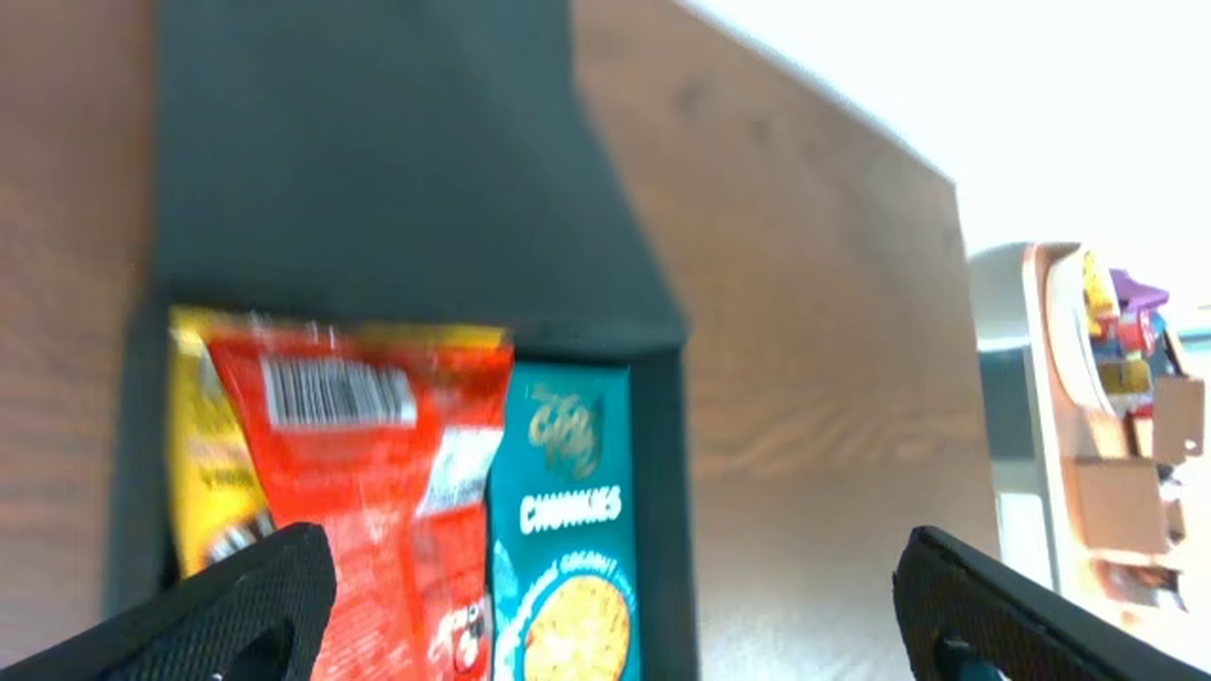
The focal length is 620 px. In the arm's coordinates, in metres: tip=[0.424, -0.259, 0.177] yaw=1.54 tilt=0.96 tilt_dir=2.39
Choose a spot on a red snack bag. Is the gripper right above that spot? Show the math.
Red snack bag: at (371, 405)
Spot straight below the gripper: (328, 513)
Error right in the picture ~ 0.009 m
Error up in the picture ~ 0.033 m
Picture right, in the arm's axes = (cos(yaw), sin(yaw)) = (cos(1.54), sin(1.54)) = (0.031, 1.000)
Picture up, in the arm's axes = (-sin(yaw), cos(yaw)) = (-1.000, 0.031)
Move = error right * picture right + error up * picture up = 0.009 * (0.031, 1.000) + 0.033 * (-1.000, 0.031) = (-0.033, 0.010) m
Target = tip + move = (0.424, -0.259) + (-0.033, 0.010) = (0.391, -0.249) m
Distance to move = sqrt((-0.033)**2 + 0.010**2) = 0.034 m
Lined up (within 0.02 m)? 0.034 >= 0.02, so no
